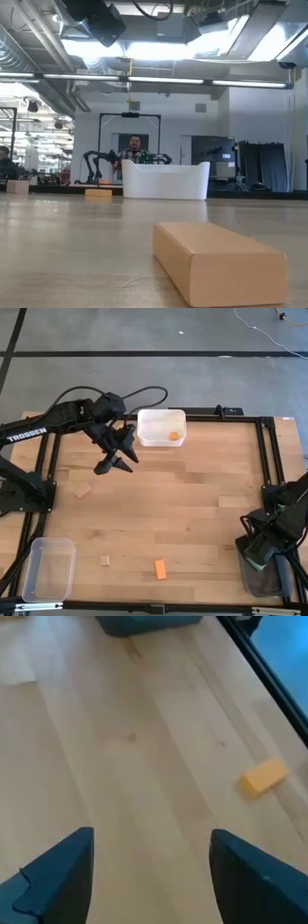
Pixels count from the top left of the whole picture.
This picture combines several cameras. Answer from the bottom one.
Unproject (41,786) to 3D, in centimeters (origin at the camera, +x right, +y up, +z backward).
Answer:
(-12.8, -1.8, -39.7)

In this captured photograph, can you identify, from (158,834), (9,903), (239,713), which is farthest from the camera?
(239,713)

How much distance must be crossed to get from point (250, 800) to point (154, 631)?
309 mm

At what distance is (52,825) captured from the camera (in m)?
0.38

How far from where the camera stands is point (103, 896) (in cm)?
35.4

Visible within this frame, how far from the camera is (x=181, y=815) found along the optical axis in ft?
1.39

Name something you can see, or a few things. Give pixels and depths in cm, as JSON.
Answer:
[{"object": "small orange wooden bar", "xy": [264, 778], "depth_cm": 46.5}]

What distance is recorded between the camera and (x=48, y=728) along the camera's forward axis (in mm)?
438

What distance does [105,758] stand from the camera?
1.436 feet

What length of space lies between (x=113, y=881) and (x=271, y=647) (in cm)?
186.6

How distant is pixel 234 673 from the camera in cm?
57.6

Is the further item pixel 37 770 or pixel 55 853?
pixel 37 770

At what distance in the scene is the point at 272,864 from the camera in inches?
3.25

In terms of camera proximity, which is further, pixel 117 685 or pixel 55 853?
pixel 117 685

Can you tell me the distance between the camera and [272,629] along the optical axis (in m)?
2.04

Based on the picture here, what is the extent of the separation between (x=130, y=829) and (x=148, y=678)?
235 mm

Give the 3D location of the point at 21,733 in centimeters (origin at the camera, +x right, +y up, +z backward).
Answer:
(-16.1, 4.4, -42.5)

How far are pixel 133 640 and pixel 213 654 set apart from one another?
0.13 metres
